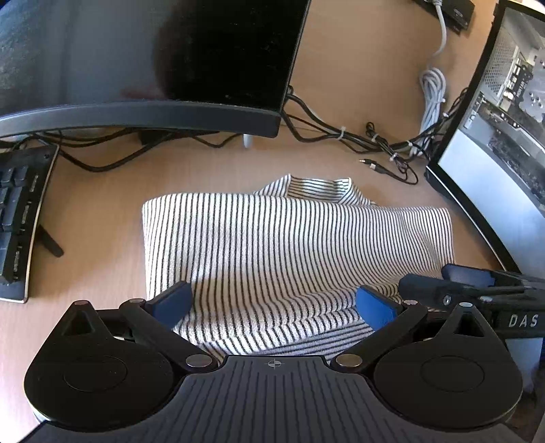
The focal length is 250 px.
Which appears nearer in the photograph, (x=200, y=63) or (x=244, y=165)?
(x=200, y=63)

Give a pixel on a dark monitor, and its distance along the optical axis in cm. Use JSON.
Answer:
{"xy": [143, 61], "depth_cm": 11.6}

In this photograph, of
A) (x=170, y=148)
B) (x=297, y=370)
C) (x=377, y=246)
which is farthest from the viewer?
(x=170, y=148)

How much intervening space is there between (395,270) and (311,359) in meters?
0.163

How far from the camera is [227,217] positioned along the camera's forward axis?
0.176m

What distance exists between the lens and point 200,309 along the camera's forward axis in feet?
0.443

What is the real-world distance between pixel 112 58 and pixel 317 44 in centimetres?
29.8

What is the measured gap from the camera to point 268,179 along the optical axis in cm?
27.9

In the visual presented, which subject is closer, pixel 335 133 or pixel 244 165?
pixel 244 165

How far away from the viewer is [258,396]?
0.159 ft

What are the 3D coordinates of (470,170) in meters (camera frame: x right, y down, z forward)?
(0.331, -0.091, 0.328)

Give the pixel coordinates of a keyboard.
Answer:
[20, 222]

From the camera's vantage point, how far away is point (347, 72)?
33.8cm

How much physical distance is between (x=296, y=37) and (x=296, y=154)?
0.213 m

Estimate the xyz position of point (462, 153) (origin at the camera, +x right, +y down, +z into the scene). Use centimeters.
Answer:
(32.7, -12.3, 34.0)

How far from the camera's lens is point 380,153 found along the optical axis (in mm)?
418

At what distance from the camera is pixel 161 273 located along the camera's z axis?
0.146 m

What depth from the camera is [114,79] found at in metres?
0.118
